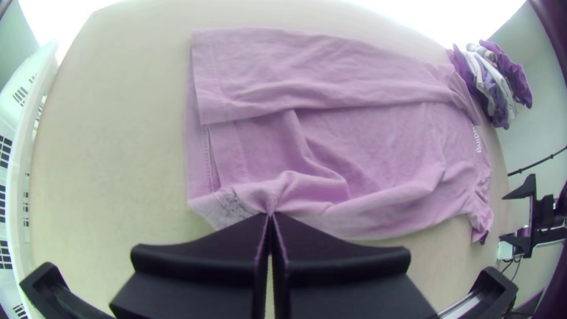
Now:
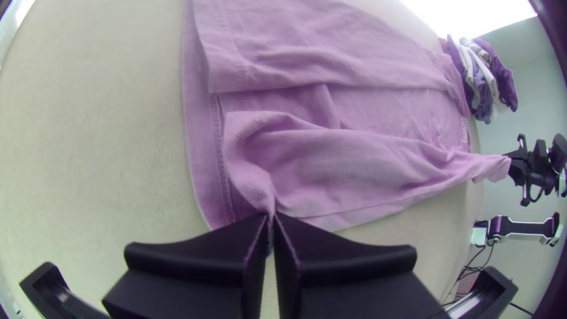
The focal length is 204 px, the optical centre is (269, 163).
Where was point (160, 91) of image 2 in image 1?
[169, 124]
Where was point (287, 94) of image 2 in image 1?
[260, 122]
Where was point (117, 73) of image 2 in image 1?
[140, 111]
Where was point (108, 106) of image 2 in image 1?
[134, 133]
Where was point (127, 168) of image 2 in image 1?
[144, 174]
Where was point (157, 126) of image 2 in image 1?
[165, 147]
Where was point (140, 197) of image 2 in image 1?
[151, 193]
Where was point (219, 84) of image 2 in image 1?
[207, 118]
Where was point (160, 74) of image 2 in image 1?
[169, 112]
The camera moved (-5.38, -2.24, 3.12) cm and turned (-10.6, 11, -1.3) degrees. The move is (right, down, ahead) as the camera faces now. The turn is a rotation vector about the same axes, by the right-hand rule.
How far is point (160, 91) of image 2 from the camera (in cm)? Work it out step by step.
Match in image 1: (169, 124)
Lens distortion: too large to triangulate
Depth by eye ≈ 11.0 cm
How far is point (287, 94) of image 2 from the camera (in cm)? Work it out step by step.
Match in image 1: (260, 122)
Lens distortion: small
Corrected for the turn = (260, 122) rotated by (10.6, -11, 1.3) degrees = (220, 78)
Shift in x = 220 - 287 = -67 px
Pixels from centre = 220 - 269 = -49 px
Depth = (focal length * move right - pixels from centre * move ahead) / shift = (204 * (-5.38) - (-49) * 3.12) / (-67) = (-1097.52 - (-152.88)) / (-67) = -944.64 / (-67) = 14.1 cm
